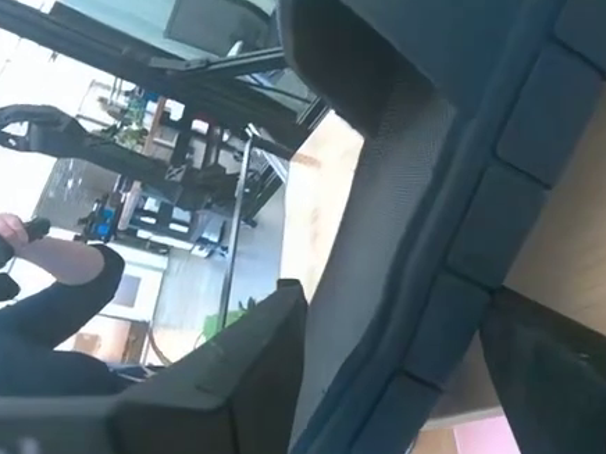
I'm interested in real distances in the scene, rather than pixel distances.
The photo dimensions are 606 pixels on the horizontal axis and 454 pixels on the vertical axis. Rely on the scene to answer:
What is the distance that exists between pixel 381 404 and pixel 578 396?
0.05 meters

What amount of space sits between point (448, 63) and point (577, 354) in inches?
2.28

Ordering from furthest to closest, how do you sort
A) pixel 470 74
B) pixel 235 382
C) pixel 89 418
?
pixel 470 74, pixel 235 382, pixel 89 418

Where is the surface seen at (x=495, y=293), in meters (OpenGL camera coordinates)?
(0.042, -0.015, -0.095)

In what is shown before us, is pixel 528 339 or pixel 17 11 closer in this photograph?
pixel 528 339

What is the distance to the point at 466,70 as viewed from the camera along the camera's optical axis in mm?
85

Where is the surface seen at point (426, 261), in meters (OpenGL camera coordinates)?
(0.027, -0.007, -0.094)

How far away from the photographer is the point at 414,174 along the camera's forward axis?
103mm

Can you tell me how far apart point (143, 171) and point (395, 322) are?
962 millimetres

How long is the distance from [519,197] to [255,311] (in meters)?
0.06

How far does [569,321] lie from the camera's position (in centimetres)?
7.9

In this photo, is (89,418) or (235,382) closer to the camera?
(89,418)

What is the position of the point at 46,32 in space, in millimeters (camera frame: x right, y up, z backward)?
(-370, 283, -698)

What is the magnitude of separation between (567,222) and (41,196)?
373.9 cm

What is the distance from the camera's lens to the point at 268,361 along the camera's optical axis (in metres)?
0.08

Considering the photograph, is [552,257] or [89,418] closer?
[89,418]

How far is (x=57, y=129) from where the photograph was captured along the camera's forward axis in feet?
3.02

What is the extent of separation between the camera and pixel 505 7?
0.266 ft

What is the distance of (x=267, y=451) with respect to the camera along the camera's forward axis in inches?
3.20

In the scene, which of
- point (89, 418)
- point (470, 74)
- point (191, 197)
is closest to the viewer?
point (89, 418)

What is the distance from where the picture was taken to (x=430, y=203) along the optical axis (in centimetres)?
9.2

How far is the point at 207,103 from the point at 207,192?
0.29m

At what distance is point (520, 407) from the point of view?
81 mm
